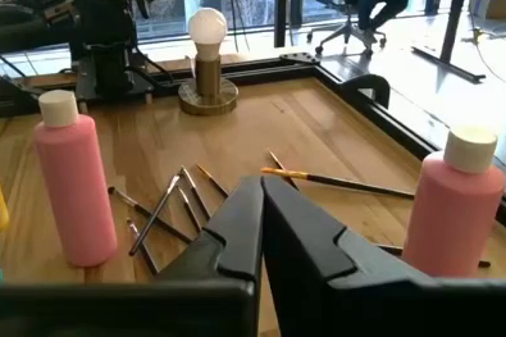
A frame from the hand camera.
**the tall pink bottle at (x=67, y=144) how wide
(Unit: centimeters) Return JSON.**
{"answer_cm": 4.4}

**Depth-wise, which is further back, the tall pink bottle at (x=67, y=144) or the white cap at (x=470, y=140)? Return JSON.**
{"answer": "tall pink bottle"}

